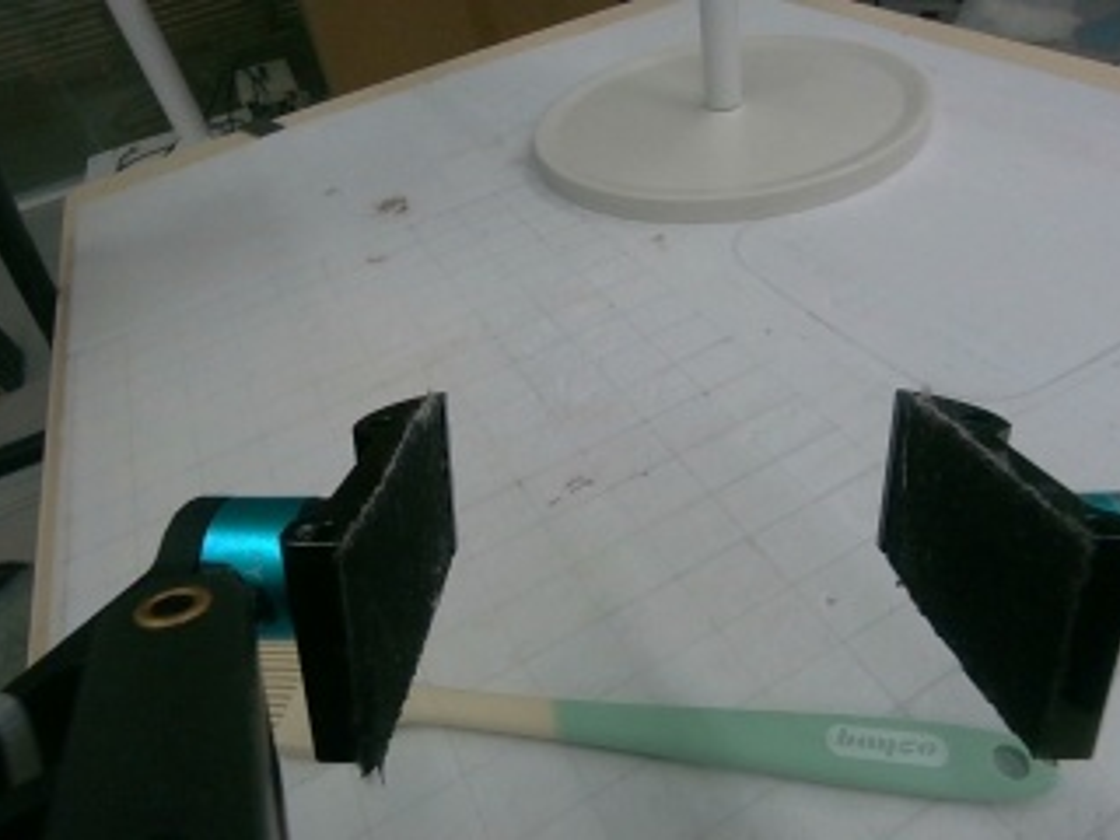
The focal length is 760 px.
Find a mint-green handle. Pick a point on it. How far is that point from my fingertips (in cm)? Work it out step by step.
Where the fingertips would meet: pixel (652, 475), depth ≈ 11.2 cm
Mint-green handle: pixel (876, 754), depth ≈ 15.8 cm
Ahead = object depth - fingertip depth = 15.8 - 11.2 = 4.6 cm
Right of the fingertips ≈ 5.1 cm
Down from the fingertips ≈ 6.2 cm
Straight-line distance = sqrt(ahead^2 + right^2 + down^2) = sqrt(4.6^2 + 5.1^2 + 6.2^2) = 9.3 cm
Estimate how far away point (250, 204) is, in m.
0.44
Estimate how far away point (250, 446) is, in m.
0.28
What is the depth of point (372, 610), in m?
0.07
